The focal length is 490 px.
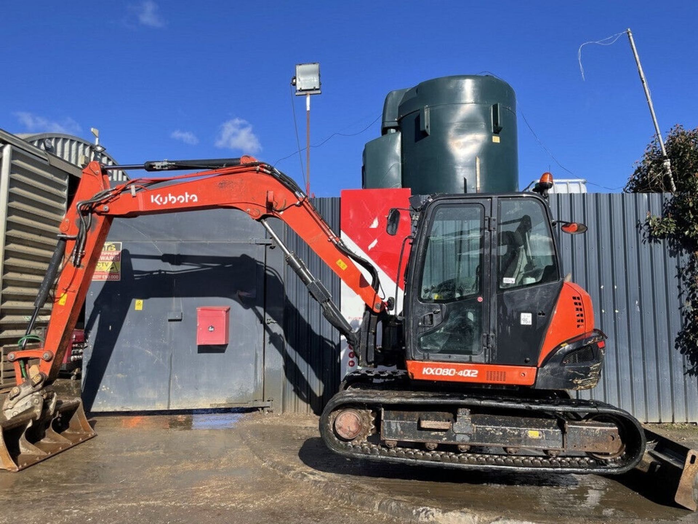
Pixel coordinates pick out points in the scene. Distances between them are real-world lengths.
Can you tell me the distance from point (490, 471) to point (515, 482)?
0.76m

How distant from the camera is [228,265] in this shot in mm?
7465

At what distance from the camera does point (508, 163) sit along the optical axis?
306 inches

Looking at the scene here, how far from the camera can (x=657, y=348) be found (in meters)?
6.89

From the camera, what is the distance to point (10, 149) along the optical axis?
664 centimetres

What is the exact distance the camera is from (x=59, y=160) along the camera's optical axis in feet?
25.0

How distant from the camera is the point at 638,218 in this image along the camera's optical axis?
23.1 feet

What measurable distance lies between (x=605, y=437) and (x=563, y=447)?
36 cm

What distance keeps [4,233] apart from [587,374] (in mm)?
7208

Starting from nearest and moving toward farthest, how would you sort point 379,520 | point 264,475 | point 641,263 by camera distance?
point 379,520, point 264,475, point 641,263

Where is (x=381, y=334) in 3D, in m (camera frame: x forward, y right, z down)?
(5.36, 0.36, 0.80)

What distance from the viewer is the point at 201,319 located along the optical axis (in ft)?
23.6

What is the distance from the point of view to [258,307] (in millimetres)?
7414

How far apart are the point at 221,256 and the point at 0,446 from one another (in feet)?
11.7

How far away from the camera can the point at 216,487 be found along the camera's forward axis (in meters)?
4.67

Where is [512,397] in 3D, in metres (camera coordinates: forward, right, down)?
(4.39, 1.47, 1.22)

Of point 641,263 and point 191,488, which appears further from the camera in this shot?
point 641,263

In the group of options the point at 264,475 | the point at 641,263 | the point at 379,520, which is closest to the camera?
the point at 379,520

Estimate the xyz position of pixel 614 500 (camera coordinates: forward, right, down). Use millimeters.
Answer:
(4434, 2416, 2165)

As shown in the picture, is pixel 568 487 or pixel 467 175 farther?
pixel 467 175

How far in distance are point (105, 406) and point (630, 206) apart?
826 cm

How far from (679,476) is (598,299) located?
10.4 ft

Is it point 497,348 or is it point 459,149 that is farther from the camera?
point 459,149
